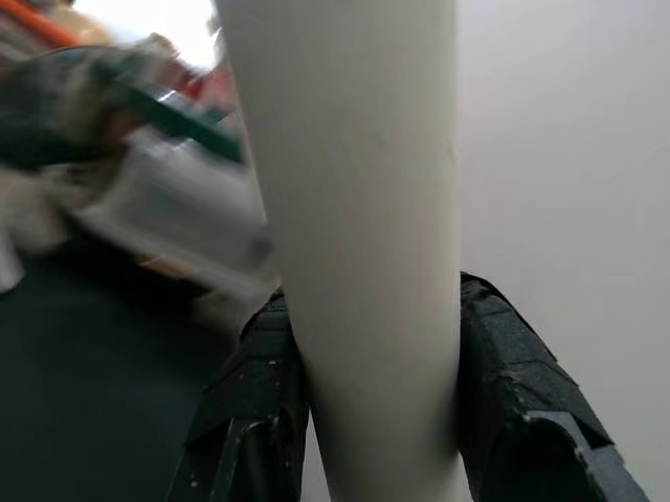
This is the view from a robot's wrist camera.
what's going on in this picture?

a black gripper is holding a smooth white cylindrical object, with a blurry pile of clutter on the left and a plain pale surface on the right.

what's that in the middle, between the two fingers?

it's a smooth, off-white cylindrical object.

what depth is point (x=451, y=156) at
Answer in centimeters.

6.0 cm.

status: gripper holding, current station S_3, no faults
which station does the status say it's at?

station S_3

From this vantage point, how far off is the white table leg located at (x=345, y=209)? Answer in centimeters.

5.7 cm.

